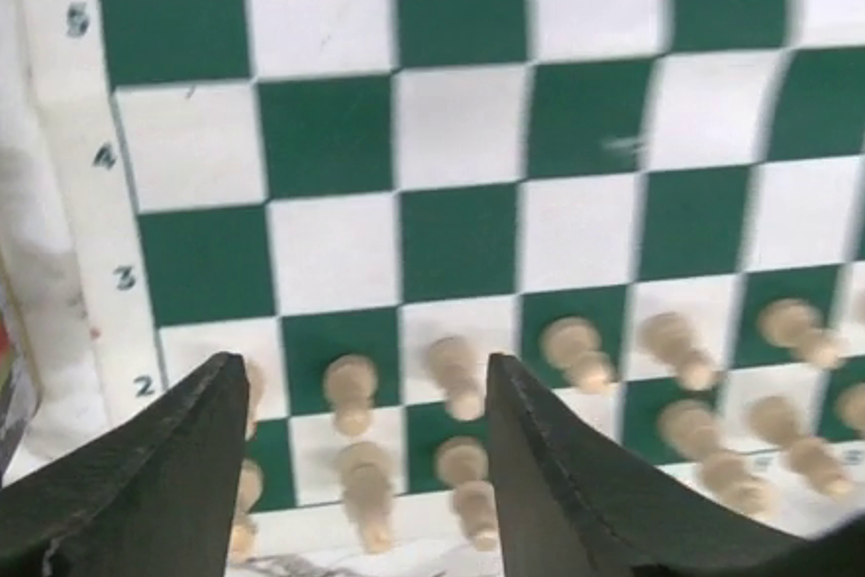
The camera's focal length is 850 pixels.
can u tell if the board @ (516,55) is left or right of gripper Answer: right
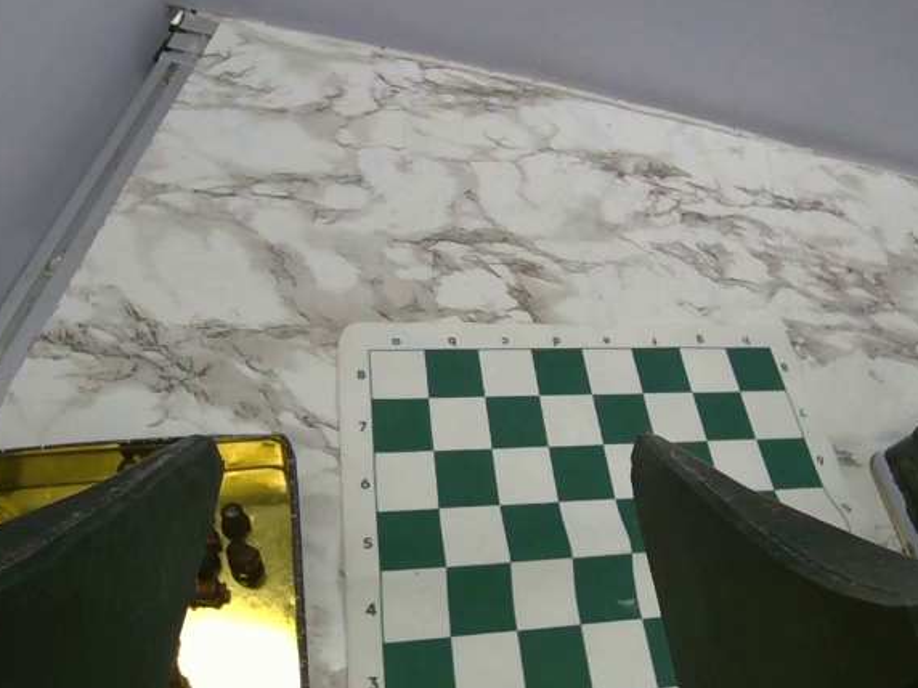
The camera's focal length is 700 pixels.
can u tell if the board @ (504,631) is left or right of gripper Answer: right
